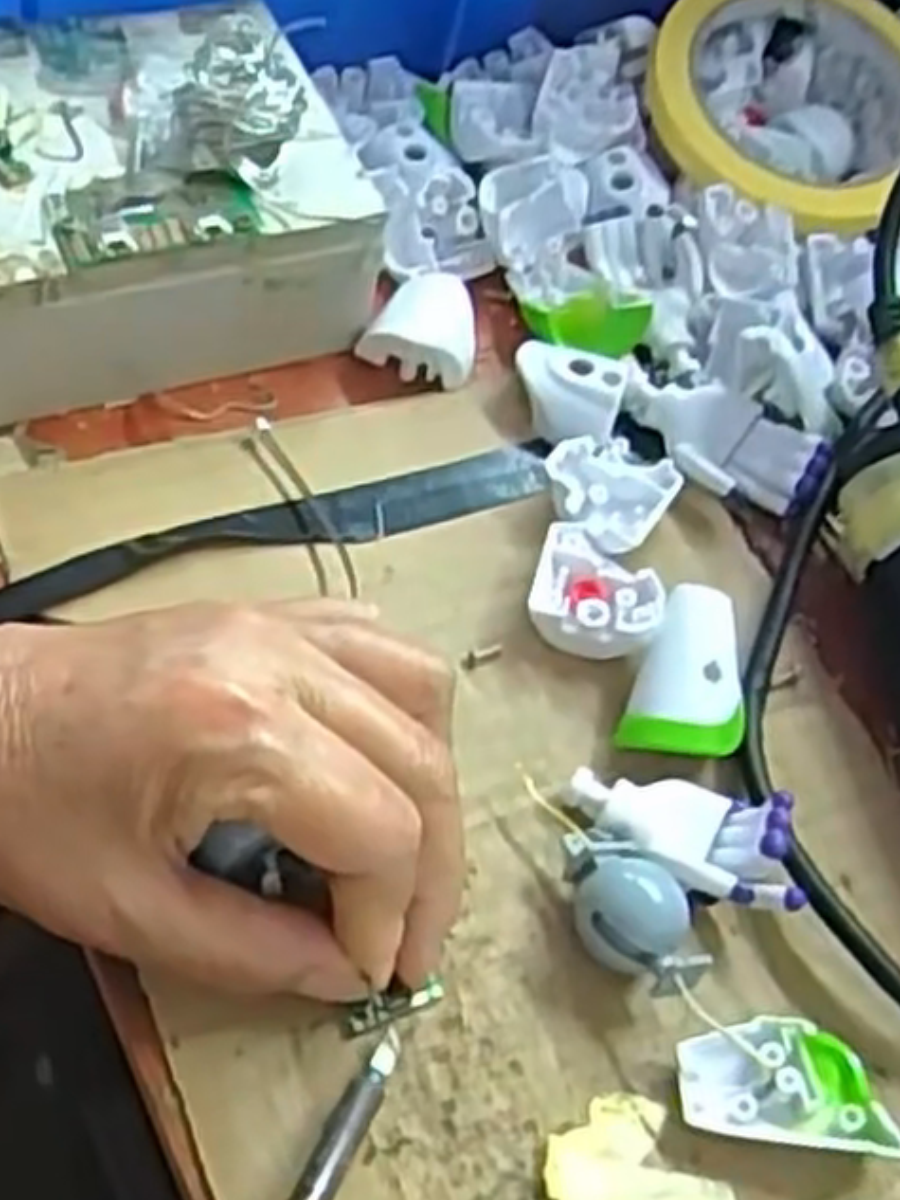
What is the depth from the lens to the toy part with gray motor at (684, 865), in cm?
31.6
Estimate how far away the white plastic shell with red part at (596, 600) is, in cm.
35.8
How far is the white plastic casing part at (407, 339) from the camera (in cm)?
40.0
